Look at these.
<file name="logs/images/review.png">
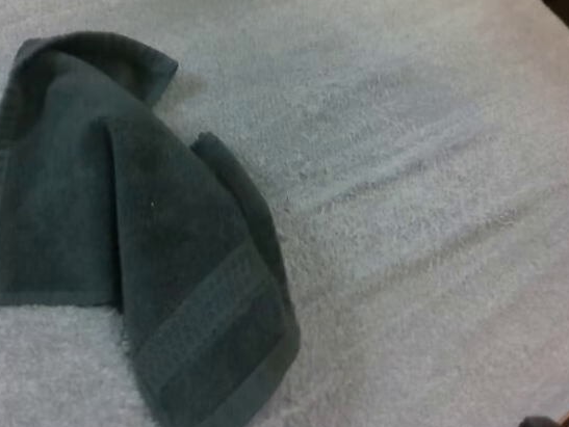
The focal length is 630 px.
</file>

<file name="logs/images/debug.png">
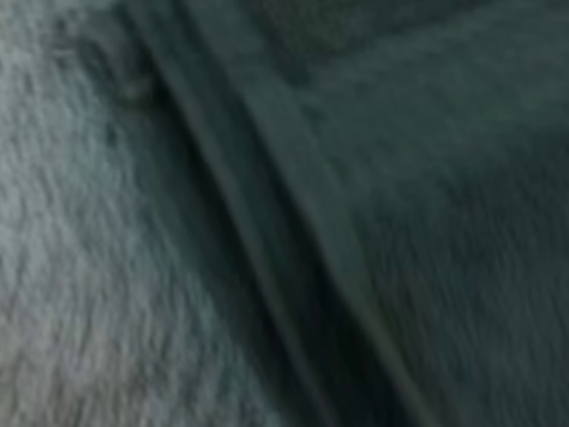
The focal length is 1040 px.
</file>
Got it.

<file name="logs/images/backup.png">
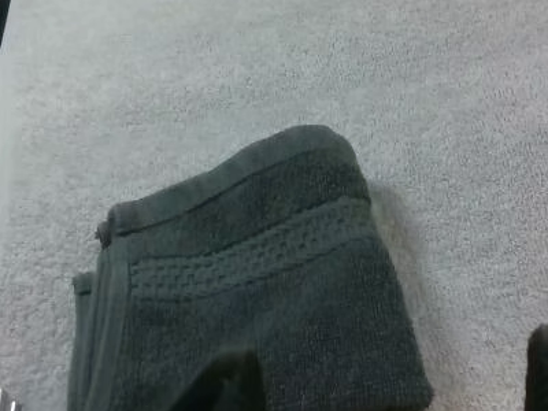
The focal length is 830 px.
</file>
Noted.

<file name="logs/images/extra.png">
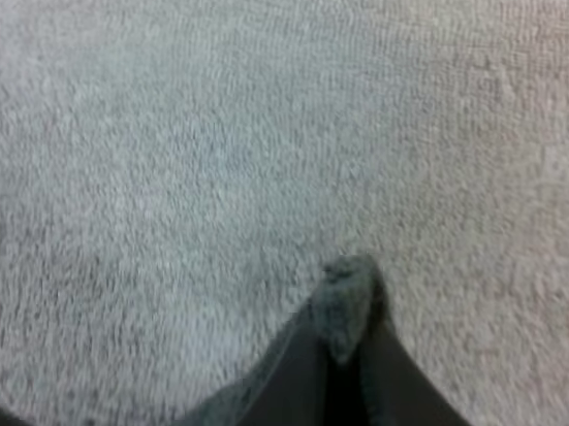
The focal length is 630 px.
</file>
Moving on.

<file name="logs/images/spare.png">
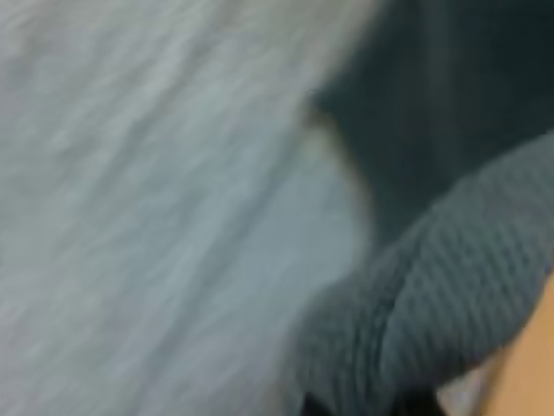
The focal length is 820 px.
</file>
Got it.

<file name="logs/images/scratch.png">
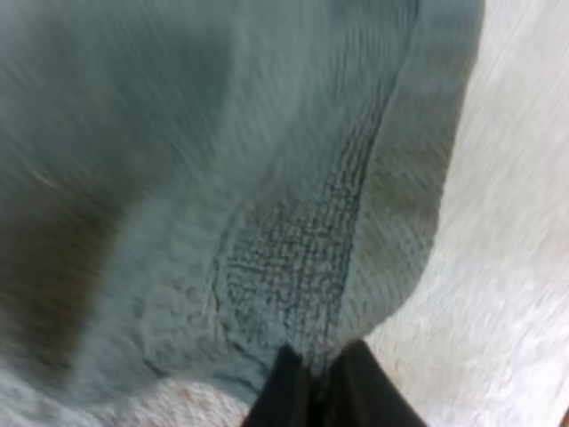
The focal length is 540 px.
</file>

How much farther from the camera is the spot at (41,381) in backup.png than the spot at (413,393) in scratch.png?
19.2 centimetres
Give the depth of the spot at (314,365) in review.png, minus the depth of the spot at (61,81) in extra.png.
14.0 centimetres
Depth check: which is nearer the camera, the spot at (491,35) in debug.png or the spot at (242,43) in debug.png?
the spot at (491,35) in debug.png
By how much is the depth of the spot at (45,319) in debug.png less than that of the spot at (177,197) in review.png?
20.1 centimetres
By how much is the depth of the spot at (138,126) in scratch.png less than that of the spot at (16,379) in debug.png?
3.3 centimetres
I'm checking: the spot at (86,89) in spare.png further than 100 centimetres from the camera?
no
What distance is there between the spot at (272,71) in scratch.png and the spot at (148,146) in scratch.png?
3.6 centimetres
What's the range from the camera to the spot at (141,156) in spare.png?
43.5 centimetres
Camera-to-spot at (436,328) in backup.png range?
35.1 centimetres
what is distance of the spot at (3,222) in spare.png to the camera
42.0 centimetres
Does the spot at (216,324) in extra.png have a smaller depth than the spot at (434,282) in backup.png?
yes
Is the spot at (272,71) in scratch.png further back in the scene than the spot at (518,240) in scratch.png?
no
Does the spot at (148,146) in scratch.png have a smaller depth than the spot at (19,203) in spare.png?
yes
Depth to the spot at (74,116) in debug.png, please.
18.0 centimetres
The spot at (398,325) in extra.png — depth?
22.0 centimetres
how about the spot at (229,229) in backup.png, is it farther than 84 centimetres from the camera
no
